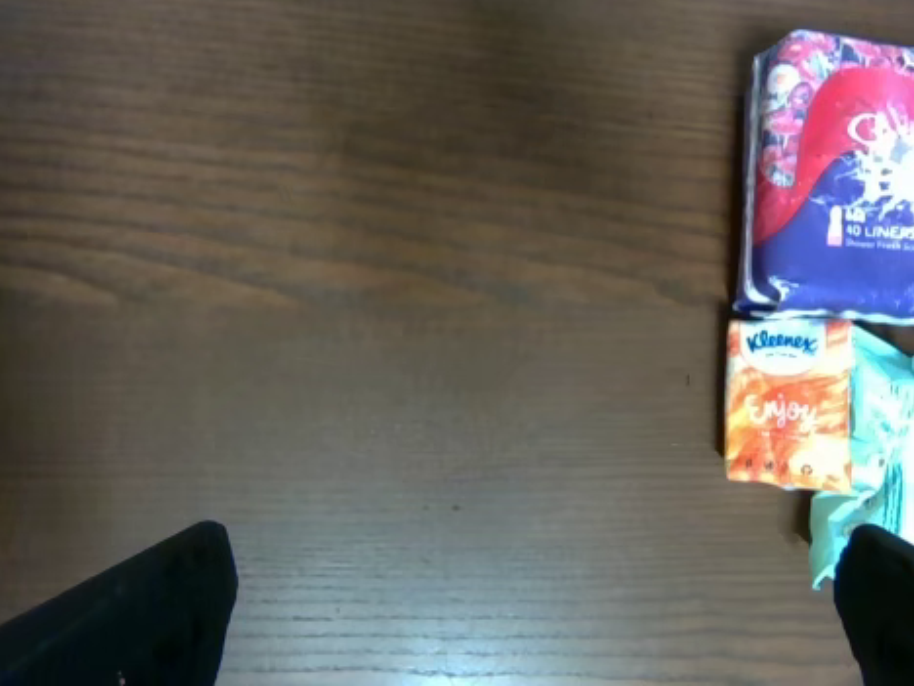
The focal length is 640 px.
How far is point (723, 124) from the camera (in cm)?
32.1
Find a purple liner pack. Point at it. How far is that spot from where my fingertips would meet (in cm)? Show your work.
Where the fingertips would meet: at (526, 560), depth ≈ 9.5 cm
Purple liner pack: at (889, 174), depth ≈ 26.4 cm
Ahead = object depth − fingertip depth = 26.4 − 9.5 = 16.9 cm
Right of the fingertips ≈ 15.1 cm
Down from the fingertips ≈ -10.1 cm
Straight-line distance = √(ahead² + right² + down²) = √(16.9² + 15.1² + (-10.1)²) = 24.8 cm
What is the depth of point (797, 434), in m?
0.28
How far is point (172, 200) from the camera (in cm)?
27.7
